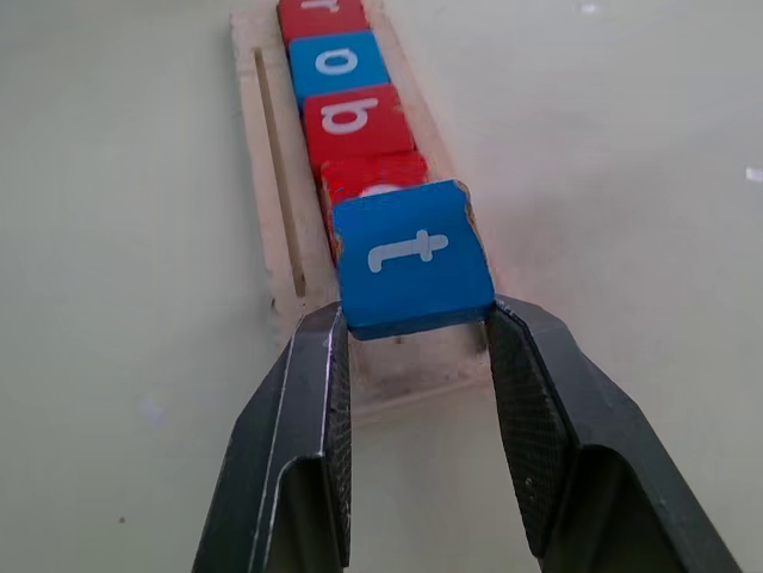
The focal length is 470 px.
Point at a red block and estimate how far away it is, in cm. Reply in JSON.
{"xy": [355, 124], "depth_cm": 14.4}
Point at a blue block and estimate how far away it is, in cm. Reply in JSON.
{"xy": [414, 273], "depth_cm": 9.6}
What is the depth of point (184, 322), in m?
0.13
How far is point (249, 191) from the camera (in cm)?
15.0
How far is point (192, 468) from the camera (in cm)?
11.2
